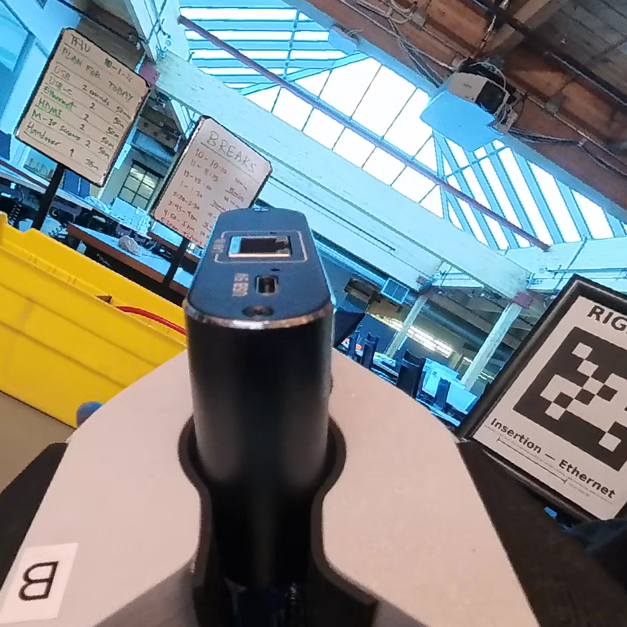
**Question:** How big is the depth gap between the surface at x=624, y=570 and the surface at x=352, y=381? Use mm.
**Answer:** About 194 mm.

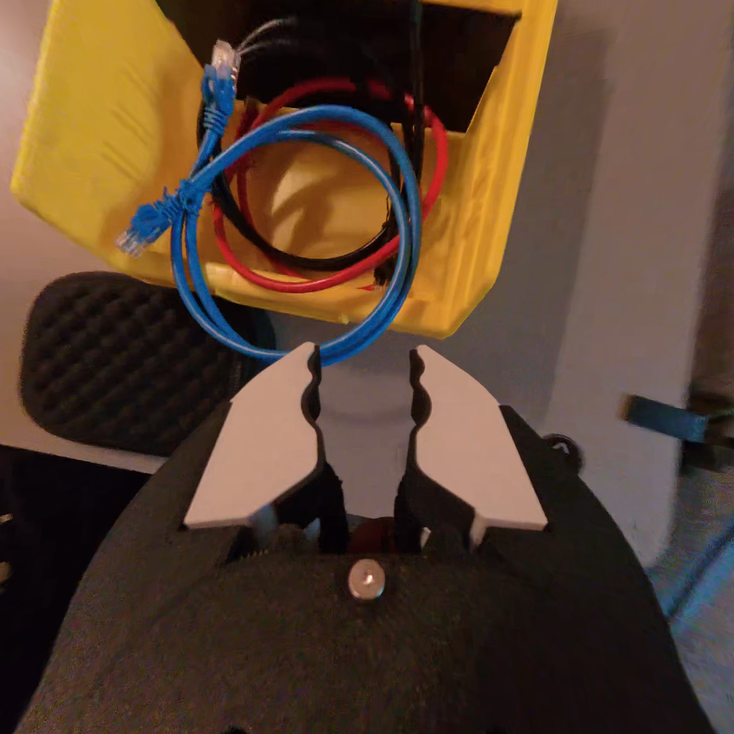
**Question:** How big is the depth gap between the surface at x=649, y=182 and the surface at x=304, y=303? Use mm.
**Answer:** About 39 mm.

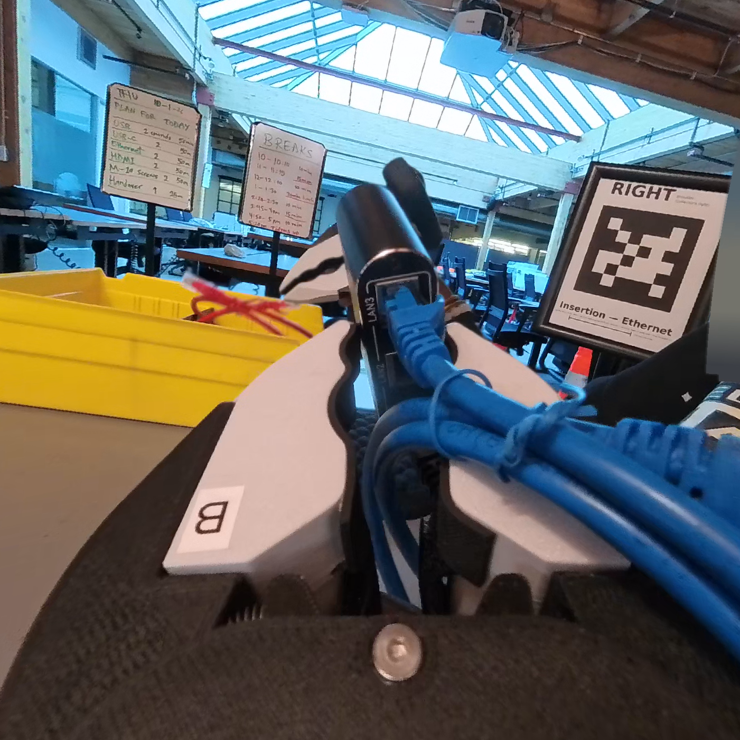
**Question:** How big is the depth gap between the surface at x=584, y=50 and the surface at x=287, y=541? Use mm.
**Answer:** About 3647 mm.

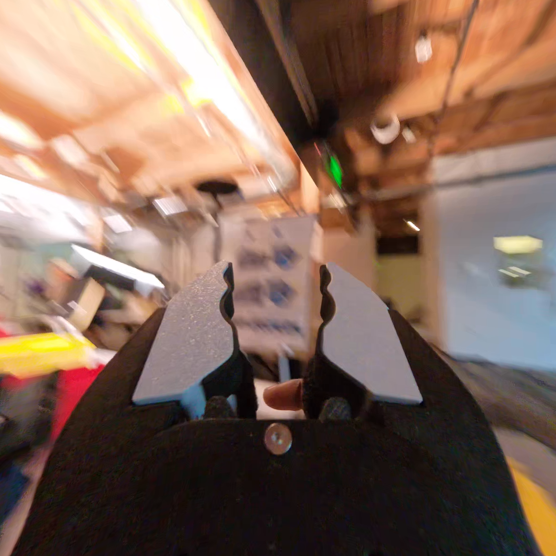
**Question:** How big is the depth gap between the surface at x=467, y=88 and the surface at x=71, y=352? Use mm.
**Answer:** About 1569 mm.

